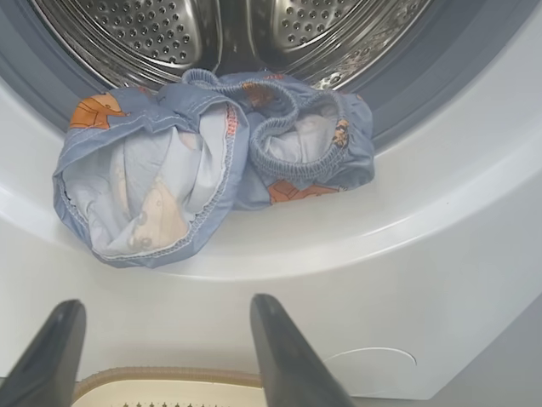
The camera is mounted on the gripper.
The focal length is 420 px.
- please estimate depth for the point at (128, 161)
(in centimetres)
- 25.5 cm
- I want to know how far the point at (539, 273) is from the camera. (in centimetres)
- 37.6 cm
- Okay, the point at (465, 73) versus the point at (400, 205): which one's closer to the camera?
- the point at (465, 73)
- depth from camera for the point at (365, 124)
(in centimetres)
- 28.0 cm
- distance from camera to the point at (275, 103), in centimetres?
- 28.3 cm
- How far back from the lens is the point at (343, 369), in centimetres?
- 45.6 cm
